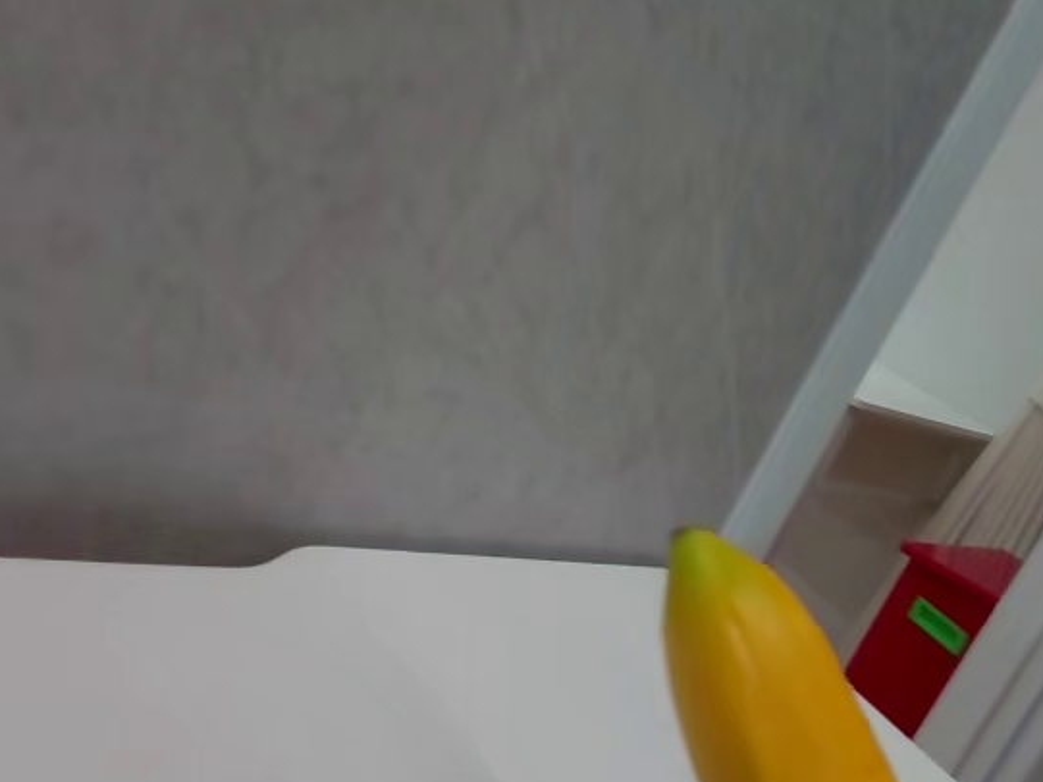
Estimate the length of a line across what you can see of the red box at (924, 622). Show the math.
Real size ~ 12.4 cm
Edge pixels: (887, 599), (967, 649)
Apparent size = sqrt((967 - 887)**2 + (649 - 599)**2) = 94 px
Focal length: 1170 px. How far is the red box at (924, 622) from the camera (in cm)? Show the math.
Depth = focal length * real size / apparent size = 1170 * 12.4 / 94 = 154.3 cm
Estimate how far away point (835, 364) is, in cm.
86.0
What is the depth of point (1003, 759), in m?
1.546
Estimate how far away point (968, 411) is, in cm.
198.1
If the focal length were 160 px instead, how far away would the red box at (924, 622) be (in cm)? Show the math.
Depth = focal length * real size / apparent size = 160 * 12.4 / 94 = 21.1 cm
